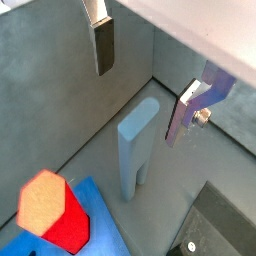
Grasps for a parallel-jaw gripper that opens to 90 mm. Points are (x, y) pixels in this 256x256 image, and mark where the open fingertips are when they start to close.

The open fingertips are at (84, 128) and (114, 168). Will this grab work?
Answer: No

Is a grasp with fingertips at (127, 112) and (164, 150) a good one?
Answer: Yes

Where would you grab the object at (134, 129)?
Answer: [[112, 156], [159, 120]]

